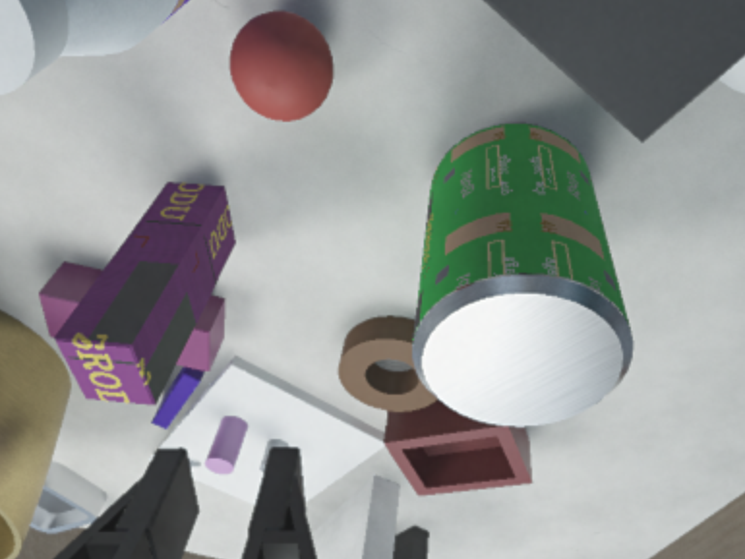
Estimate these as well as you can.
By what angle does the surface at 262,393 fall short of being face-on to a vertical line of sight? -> ~1 degree
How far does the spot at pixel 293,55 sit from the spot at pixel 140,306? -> ~4 inches
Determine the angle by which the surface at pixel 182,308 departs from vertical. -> ~0 degrees
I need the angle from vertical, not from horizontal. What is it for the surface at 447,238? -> ~0 degrees
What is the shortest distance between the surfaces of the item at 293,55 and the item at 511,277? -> ~2 inches
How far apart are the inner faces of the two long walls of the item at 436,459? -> ~2 inches
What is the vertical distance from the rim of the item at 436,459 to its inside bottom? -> ~1 inch
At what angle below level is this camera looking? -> ~49 degrees
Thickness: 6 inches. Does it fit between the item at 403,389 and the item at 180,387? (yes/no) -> No
